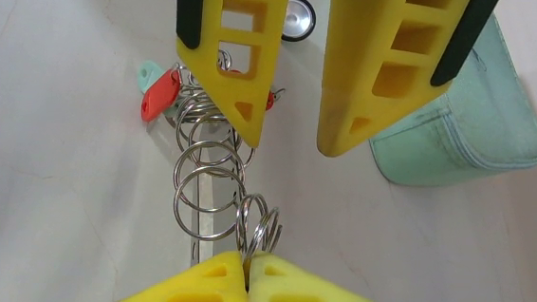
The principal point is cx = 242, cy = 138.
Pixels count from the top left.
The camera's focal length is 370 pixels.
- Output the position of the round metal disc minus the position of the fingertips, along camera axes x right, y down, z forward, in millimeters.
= (53, -142, 259)
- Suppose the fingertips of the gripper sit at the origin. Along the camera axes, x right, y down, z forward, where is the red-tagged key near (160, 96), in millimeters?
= (-49, -59, 126)
